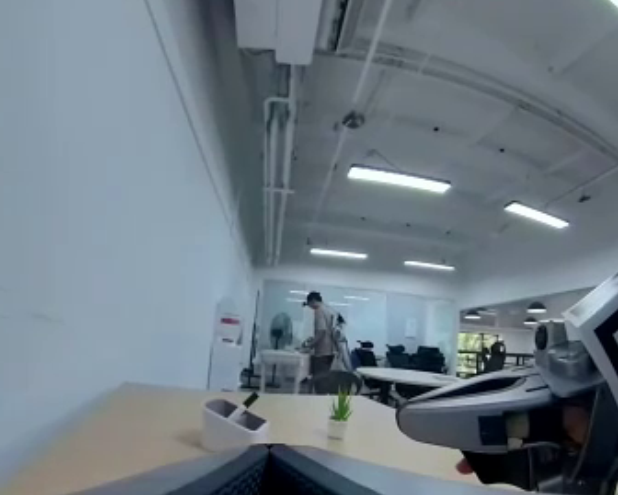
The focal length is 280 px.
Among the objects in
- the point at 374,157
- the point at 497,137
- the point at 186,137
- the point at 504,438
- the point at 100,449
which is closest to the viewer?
the point at 504,438

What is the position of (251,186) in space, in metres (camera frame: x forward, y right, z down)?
(4.388, -0.898, -0.982)

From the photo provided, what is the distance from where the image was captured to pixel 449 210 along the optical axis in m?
5.372

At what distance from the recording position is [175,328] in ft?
4.858

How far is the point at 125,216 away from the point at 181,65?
93.8cm

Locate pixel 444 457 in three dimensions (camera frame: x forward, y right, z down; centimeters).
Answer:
(49.2, 32.4, 45.0)

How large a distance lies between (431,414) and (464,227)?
20.956 ft

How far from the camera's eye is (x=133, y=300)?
0.960 metres

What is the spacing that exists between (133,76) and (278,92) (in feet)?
5.662

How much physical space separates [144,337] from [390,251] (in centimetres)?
503.4

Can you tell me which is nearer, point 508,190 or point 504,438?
point 504,438

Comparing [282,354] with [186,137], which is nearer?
[186,137]

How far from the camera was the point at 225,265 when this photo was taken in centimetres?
299.9

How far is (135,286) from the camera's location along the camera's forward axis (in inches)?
38.62

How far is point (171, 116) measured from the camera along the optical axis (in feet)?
4.201

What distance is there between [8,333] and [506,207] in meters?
4.571

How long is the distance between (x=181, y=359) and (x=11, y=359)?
1.322 meters

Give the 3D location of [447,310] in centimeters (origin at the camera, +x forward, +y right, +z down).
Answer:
(507.0, 269.1, 111.2)

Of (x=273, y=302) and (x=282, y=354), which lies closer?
(x=282, y=354)

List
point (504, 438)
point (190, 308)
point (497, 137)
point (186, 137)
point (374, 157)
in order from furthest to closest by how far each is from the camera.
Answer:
point (374, 157), point (497, 137), point (190, 308), point (186, 137), point (504, 438)

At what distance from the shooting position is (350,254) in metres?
5.303

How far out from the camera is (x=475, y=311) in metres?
5.121

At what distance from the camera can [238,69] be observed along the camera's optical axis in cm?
232.3
